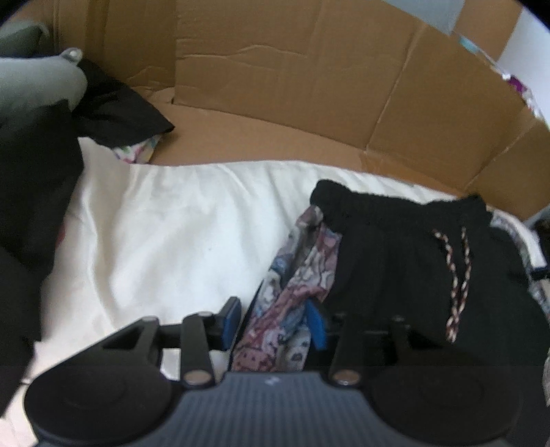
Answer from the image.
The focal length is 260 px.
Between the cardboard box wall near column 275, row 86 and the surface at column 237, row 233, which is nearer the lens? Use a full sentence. Looking at the surface at column 237, row 233 and the cardboard box wall near column 275, row 86, the camera sits closer to the surface at column 237, row 233.
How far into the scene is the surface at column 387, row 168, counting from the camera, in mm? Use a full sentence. The camera sees the surface at column 387, row 168 at a depth of 331 millimeters.
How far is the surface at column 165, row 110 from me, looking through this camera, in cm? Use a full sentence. The range from the camera to the surface at column 165, row 110 is 30.7 centimeters.
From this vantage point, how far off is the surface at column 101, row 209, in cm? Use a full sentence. The distance from the camera to the surface at column 101, row 209 is 15.3 centimeters.
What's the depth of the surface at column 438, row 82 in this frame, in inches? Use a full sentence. In camera coordinates, the surface at column 438, row 82 has a depth of 8.9 inches.
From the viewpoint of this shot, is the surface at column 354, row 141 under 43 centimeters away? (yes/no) Yes
